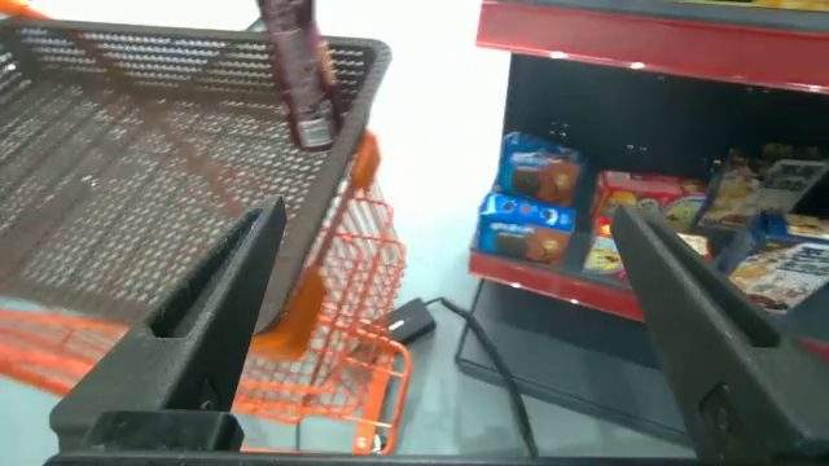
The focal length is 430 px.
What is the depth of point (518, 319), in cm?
104.1
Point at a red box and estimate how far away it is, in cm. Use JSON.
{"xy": [669, 196], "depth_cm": 63.7}
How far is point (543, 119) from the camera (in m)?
0.72
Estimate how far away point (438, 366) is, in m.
1.04
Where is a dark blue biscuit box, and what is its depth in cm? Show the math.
Position in the image: (525, 227)
Edge pixels: (480, 220), (569, 238)
Span in the image = sqrt((569 - 480)^2 + (238 - 220)^2) = 91 px
Actual span: about 13.1 cm
Distance from the camera = focal length * actual span / span in the image = 430 * 13.1 / 91 = 61.9 cm
